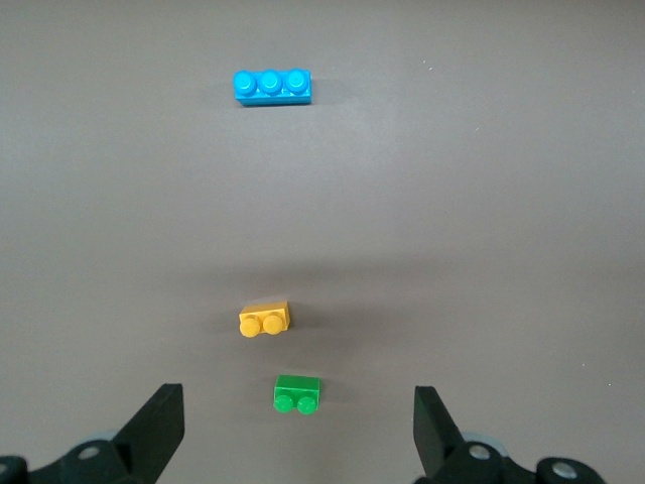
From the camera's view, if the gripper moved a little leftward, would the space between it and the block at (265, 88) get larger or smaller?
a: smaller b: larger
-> a
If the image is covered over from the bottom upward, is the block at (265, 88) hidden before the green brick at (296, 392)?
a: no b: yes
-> a
